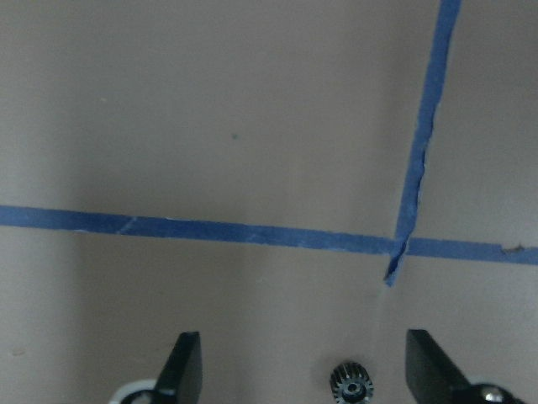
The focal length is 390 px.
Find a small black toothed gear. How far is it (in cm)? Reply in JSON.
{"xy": [351, 386], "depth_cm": 21.2}
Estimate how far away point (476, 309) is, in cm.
21.3
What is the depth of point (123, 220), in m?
0.191
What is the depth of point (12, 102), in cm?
17.8
